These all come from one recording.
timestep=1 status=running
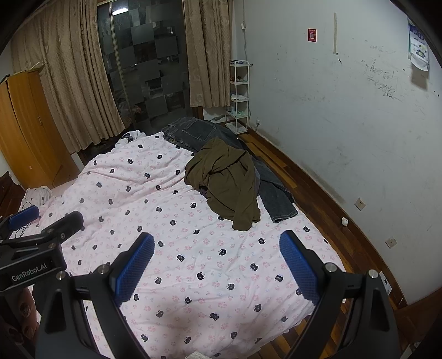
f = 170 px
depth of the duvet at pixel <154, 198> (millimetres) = 878
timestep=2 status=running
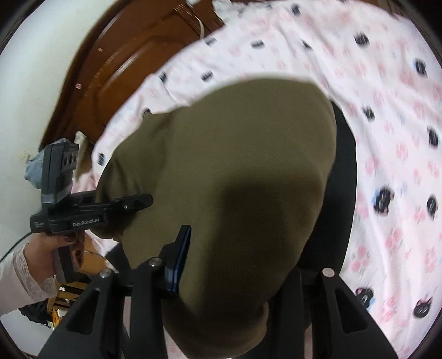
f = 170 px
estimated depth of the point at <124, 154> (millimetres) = 193
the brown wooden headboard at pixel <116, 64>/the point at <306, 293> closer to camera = point at <306, 293>
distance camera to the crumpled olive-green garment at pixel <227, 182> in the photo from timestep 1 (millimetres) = 803
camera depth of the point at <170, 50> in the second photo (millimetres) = 500
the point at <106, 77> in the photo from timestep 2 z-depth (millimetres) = 488
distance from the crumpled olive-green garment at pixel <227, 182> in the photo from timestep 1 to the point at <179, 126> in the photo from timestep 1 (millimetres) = 504
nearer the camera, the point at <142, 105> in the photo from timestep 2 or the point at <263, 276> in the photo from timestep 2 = point at <263, 276> in the photo from timestep 2
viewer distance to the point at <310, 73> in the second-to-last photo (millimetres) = 996
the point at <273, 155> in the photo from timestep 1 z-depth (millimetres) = 1880
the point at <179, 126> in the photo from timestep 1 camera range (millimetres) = 1016
